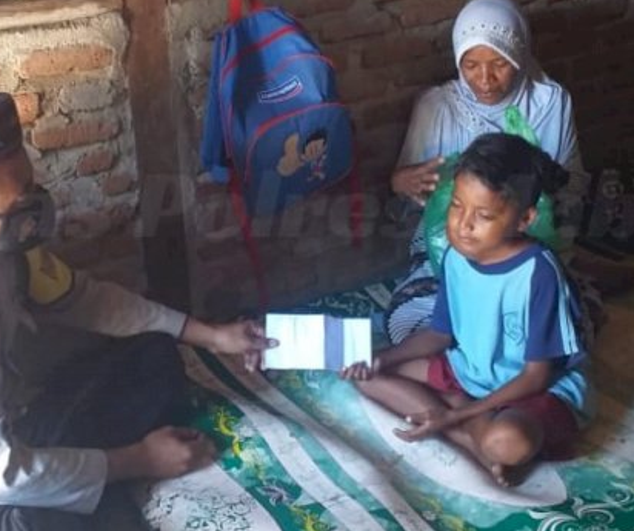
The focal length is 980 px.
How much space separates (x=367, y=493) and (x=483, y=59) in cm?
104

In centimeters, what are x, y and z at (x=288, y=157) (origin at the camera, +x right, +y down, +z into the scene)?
(-7, -25, 229)

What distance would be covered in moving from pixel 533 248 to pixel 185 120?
863mm

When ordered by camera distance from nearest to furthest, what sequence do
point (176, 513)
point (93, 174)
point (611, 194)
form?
point (176, 513) < point (93, 174) < point (611, 194)

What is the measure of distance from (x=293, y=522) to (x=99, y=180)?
90cm

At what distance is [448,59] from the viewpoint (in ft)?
8.67

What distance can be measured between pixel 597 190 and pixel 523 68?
72cm

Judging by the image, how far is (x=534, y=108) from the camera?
2457mm

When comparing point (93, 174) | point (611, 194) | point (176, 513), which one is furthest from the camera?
point (611, 194)

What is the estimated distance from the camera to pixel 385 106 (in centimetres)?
261

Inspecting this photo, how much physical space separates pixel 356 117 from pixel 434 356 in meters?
0.71

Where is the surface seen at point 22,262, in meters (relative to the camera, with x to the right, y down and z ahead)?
(-0.57, -0.01, 1.86)

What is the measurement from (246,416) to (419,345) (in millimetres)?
424

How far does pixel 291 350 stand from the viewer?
2.16m

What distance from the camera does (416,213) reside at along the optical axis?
8.48 ft

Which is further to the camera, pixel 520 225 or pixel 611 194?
pixel 611 194

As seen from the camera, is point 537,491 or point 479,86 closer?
point 537,491

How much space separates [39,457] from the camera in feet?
5.49

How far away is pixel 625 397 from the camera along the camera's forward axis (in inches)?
88.8

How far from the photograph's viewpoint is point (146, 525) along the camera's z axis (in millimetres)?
1861

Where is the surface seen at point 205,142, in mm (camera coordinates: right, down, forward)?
(-262, -289, 2270)

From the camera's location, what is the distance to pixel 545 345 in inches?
78.3

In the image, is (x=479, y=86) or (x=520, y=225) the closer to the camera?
(x=520, y=225)
